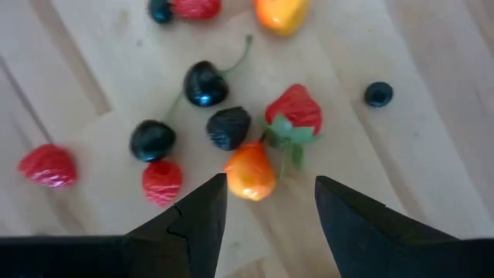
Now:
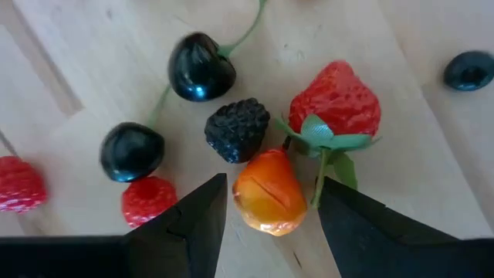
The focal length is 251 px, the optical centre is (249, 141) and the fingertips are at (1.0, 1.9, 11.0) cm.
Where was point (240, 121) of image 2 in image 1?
[231, 121]
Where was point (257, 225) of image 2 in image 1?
[240, 192]
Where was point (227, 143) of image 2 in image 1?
[222, 135]
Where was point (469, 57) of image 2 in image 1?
[377, 85]
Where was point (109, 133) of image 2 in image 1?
[136, 127]
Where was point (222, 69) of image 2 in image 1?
[220, 85]
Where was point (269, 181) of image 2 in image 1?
[251, 163]
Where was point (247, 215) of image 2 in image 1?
[233, 186]
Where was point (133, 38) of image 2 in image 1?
[156, 61]
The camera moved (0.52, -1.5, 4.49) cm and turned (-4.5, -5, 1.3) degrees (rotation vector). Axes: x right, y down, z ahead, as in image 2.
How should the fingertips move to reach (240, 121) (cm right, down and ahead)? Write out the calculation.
In image 1: (231, 121)
Lens distortion: small
Corrected for the turn = (231, 121) rotated by (4.5, 5, -1.3) degrees = (252, 101)
Parallax in y = 101 - 121 = -20 px
Pixels from centre = 101 - 141 = -40 px
Depth = (focal length * move down - pixels from centre * move ahead) / parallax = (251 * (-1.5) - (-40) * 4.49) / (-20) = (-376.5 - (-179.6)) / (-20) = -196.9 / (-20) = 9.8 cm
Right of the camera = (x - centre x) * depth / focal length = (240 - 249) * 9.8 / 251 = -0.4 cm
Down from the camera = (y - centre y) * depth / focal length = (121 - 141) * 9.8 / 251 = -0.8 cm
From the fingertips = (right, down, depth) - fingertips = (-0.4, -0.8, 9.8) - (1.0, 1.9, 11.0) = (-1.4, -2.7, -1.2) cm
If I closed now, would that point be between the fingertips? no
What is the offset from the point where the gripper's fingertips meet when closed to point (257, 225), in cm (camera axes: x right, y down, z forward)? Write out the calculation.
In image 1: (240, 192)
Lens distortion: small
Corrected for the turn = (240, 192) rotated by (4.5, 5, -1.3) degrees = (263, 172)
Parallax in y = 172 - 225 = -53 px
Pixels from centre = 172 - 141 = 31 px
Depth = (focal length * move down - pixels from centre * move ahead) / parallax = (251 * (-1.5) - 31 * 4.49) / (-53) = (-376.5 - 139.19) / (-53) = -515.69 / (-53) = 9.7 cm
Right of the camera = (x - centre x) * depth / focal length = (257 - 249) * 9.7 / 251 = 0.3 cm
Down from the camera = (y - centre y) * depth / focal length = (225 - 141) * 9.7 / 251 = 3.2 cm
From the fingertips = (right, down, depth) - fingertips = (0.3, 3.2, 9.7) - (1.0, 1.9, 11.0) = (-0.7, 1.3, -1.3) cm
If I closed now, would that point be between the fingertips? yes
